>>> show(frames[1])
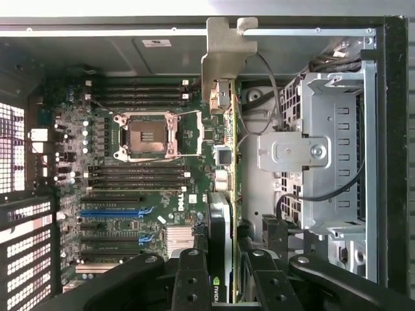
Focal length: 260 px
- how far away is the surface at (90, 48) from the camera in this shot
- roughly 0.297 m
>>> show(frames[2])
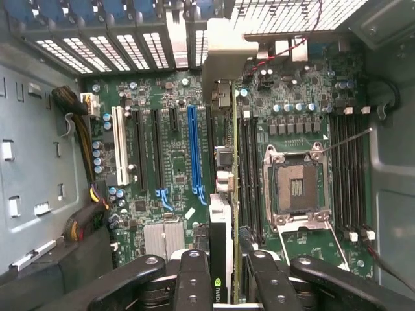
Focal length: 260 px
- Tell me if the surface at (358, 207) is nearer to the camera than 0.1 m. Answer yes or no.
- no
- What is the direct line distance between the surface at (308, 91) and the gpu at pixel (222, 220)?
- roughly 0.230 m
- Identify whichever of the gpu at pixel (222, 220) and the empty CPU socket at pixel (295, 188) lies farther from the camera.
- the empty CPU socket
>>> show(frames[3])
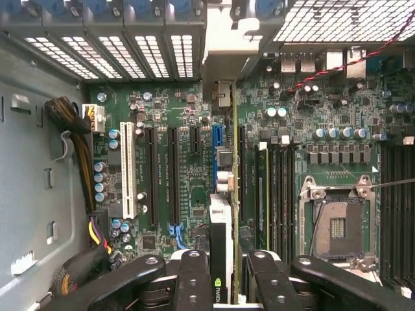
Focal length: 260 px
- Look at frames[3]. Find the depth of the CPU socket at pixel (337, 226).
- roughly 0.246 m
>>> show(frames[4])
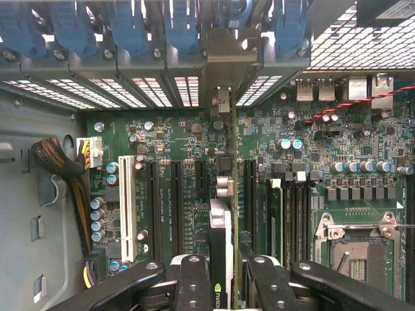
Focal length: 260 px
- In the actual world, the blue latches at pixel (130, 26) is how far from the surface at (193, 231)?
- roughly 0.170 m
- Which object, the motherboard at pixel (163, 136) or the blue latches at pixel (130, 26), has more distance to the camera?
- the motherboard
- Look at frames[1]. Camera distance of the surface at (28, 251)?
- roughly 0.328 m
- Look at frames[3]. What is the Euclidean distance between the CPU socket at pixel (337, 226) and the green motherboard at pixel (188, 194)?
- roughly 0.148 m
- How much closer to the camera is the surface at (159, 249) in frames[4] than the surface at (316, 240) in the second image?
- 0.084 m
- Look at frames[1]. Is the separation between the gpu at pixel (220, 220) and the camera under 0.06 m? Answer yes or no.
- no
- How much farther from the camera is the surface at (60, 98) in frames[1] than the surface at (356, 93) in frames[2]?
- 0.092 m
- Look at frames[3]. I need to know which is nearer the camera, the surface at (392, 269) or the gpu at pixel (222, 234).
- the gpu at pixel (222, 234)
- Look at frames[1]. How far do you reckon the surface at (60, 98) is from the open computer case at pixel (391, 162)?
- roughly 0.440 m
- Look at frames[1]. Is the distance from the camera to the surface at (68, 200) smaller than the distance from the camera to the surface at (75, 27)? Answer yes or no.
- no
